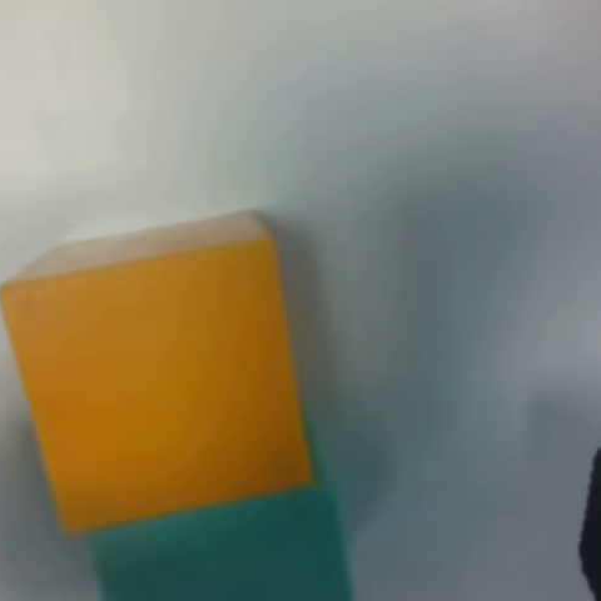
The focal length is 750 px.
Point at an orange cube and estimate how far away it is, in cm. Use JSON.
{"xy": [149, 334], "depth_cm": 11.3}
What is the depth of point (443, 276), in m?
0.160
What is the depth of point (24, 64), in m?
0.142
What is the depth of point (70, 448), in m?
0.118
